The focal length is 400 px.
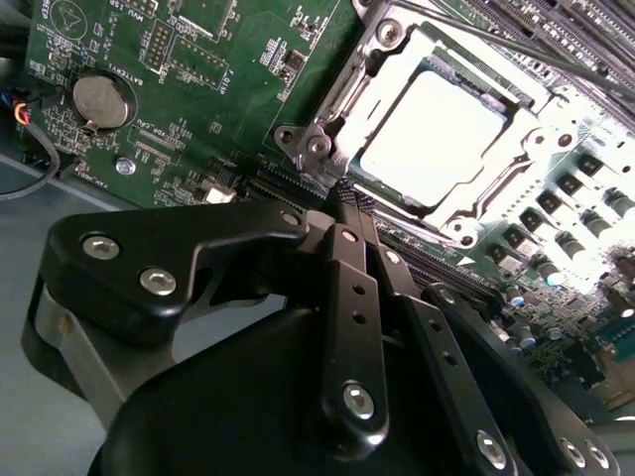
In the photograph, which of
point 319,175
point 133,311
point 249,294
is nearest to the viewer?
point 133,311

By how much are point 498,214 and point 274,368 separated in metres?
0.138

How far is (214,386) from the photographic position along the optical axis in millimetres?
63

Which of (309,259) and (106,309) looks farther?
(309,259)

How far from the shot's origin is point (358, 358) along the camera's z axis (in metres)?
0.071

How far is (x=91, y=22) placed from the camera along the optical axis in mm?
136

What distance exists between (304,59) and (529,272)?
143 millimetres

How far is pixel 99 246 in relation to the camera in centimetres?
7.2

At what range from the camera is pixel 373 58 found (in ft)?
0.441

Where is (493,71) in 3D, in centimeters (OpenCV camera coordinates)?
(6.3, -5.8, 13.8)

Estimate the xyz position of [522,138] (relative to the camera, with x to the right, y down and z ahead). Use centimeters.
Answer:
(7.8, -3.7, 14.7)

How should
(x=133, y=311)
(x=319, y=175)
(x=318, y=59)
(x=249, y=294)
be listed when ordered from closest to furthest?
(x=133, y=311) → (x=249, y=294) → (x=318, y=59) → (x=319, y=175)

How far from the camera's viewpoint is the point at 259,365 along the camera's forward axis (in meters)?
0.070

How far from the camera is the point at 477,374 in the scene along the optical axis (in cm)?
9.8

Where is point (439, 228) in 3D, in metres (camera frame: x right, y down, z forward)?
(0.053, -0.003, 0.170)

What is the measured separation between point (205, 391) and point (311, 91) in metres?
0.117

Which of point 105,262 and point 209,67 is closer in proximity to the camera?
point 105,262

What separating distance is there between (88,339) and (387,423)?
0.052 metres

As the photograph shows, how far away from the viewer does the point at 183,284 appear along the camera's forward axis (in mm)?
74

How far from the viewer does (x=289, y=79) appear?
0.144 meters

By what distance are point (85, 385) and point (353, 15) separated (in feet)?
0.429

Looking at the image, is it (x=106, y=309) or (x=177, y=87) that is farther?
(x=177, y=87)

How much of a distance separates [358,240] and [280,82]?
6.9cm
